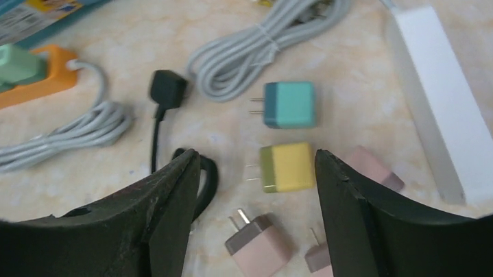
Prompt: Splitting the picture with one vertical line so the white power strip and the yellow plug near (289, 165) land on different sides, which side gets the white power strip: left or right?
Response: right

Prompt: A sideways reach starts at the teal plug near (291, 104) and ends at the white power strip. Which image direction is that, left or right?
Response: right

Prompt: Suppose the wrist-camera picture is spun 180 degrees. Of the yellow plug near (289, 165) or the white power strip, which ends up closer to the image's top?
Response: the yellow plug

